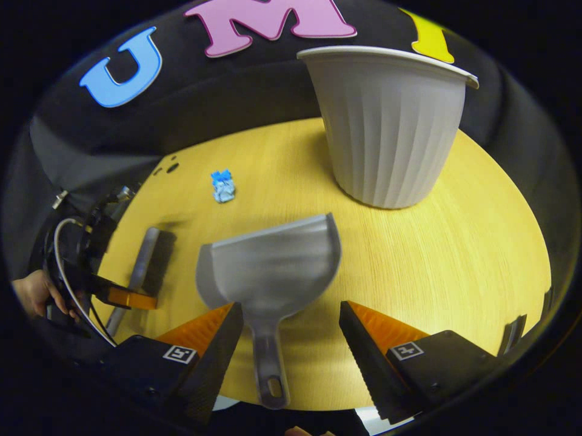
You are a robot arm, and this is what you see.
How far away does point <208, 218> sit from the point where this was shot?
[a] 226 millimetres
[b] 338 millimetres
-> [b]
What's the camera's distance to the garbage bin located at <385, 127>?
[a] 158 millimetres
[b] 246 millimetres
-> [a]
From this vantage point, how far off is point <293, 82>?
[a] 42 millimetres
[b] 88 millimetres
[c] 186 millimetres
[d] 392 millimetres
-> [d]
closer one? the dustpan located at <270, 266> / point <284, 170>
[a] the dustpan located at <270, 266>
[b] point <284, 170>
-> [a]
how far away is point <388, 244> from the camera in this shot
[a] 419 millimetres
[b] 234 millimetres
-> [b]
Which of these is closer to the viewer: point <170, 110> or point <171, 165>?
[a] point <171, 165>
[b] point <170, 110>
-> [b]
